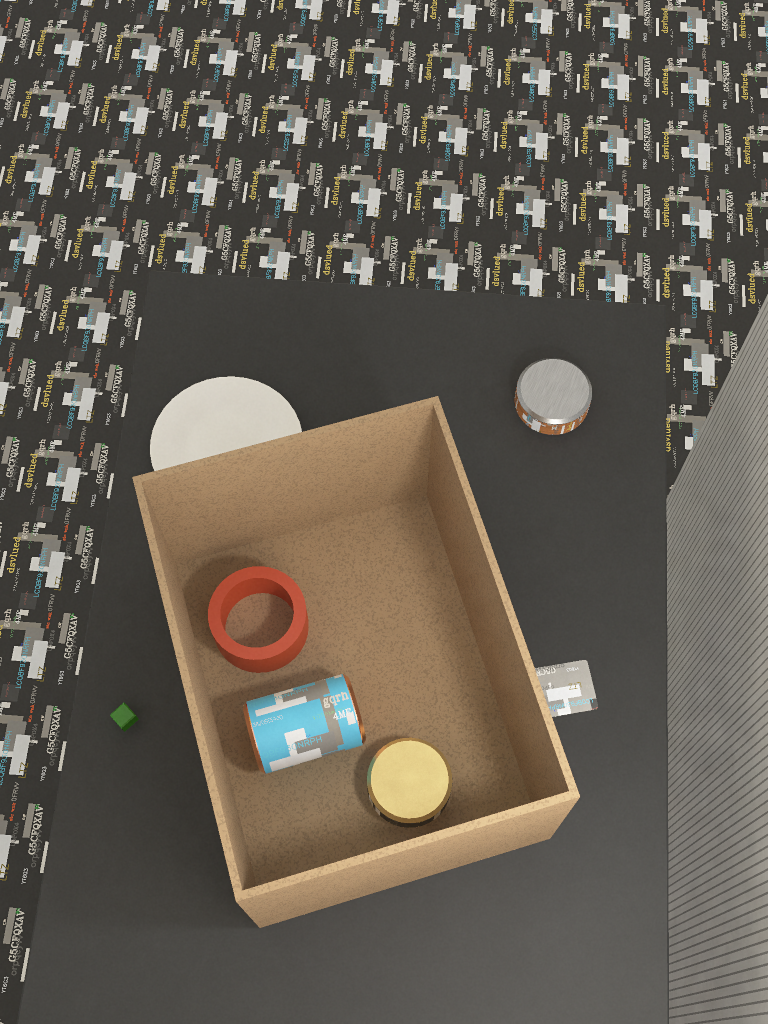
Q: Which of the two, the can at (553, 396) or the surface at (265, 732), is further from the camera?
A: the can at (553, 396)
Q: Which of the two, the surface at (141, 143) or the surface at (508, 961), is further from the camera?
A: the surface at (141, 143)
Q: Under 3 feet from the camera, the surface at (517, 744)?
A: no
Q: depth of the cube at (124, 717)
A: 4.4 feet
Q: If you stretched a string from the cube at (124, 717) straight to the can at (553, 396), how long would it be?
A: 1.9 feet
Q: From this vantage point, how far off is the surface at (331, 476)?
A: 4.4 feet
